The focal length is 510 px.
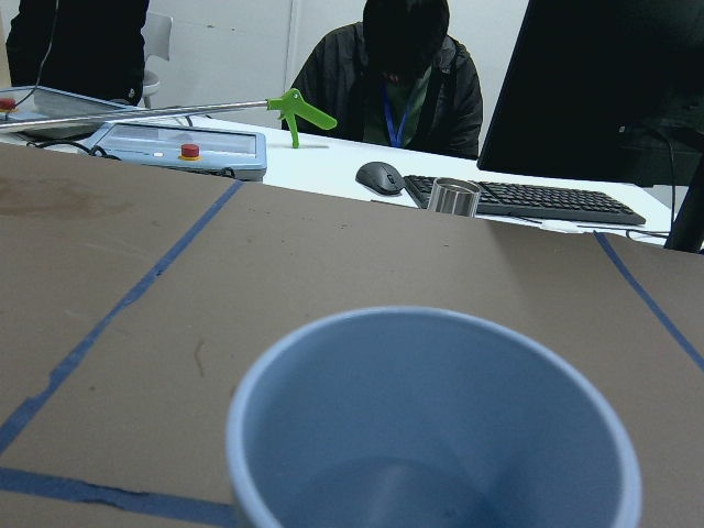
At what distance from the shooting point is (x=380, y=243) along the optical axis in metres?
0.471

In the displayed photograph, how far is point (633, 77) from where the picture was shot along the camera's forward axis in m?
0.597

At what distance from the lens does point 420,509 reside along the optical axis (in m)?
0.196

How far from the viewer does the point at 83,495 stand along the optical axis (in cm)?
20.7

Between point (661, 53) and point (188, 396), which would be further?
point (661, 53)

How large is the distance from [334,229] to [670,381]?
29.5 cm

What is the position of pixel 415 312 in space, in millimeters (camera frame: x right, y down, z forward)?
(23, 19, 190)

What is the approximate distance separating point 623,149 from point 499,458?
58.7cm

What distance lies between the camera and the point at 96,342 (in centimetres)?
29.2

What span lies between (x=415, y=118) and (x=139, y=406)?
1.247 m

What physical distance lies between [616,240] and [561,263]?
0.409ft

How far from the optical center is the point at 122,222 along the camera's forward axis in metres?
0.433

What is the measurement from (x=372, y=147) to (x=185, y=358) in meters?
0.966

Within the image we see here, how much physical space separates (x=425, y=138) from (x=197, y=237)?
106.8 cm

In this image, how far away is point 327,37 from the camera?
1.380 m

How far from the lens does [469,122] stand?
1411 millimetres

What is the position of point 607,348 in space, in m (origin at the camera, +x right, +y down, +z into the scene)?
(0.184, 0.062, 0.367)

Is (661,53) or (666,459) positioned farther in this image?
(661,53)

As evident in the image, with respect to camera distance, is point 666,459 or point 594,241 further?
point 594,241

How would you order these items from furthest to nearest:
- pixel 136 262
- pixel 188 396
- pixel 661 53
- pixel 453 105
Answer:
pixel 453 105
pixel 661 53
pixel 136 262
pixel 188 396

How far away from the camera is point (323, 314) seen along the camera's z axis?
354 millimetres

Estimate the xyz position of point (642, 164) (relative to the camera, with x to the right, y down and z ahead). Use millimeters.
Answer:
(383, -129, 671)

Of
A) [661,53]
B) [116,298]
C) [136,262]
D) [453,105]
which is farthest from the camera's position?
[453,105]
